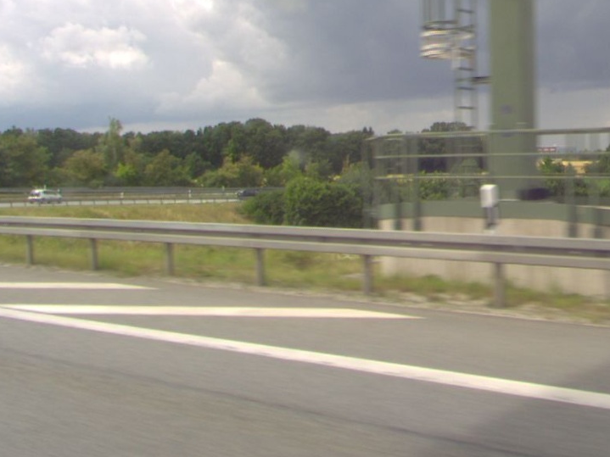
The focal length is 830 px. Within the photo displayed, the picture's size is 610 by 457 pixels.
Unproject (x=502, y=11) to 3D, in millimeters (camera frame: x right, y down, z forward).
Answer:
(2775, -2958, 11419)

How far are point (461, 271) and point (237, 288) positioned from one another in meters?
3.05

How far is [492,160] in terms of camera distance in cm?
1175

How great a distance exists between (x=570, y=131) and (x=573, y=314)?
2.59m

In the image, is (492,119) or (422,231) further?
(492,119)

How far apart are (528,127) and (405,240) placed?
277 centimetres

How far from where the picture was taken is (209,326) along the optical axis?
8747 millimetres

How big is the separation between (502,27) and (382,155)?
8.47 ft

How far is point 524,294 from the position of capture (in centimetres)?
1051

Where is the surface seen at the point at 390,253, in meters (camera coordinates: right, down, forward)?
(1.06, 0.31, 10.34)

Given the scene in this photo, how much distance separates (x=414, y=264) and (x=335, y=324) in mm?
3947

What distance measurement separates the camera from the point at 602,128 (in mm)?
9945

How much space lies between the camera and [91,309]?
10.1m

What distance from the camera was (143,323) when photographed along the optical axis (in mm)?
9073

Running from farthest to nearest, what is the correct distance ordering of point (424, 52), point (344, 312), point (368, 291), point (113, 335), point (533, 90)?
point (424, 52), point (533, 90), point (368, 291), point (344, 312), point (113, 335)

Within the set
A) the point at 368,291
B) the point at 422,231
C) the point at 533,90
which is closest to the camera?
the point at 422,231

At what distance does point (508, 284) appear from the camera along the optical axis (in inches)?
435

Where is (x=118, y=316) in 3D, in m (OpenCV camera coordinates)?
(-1.91, 0.88, 9.62)

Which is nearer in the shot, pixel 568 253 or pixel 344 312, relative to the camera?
pixel 568 253

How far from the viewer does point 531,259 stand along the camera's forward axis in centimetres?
892

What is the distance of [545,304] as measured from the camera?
9812 millimetres

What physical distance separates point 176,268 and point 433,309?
6.18 metres

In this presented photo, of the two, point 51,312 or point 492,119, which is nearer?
point 51,312
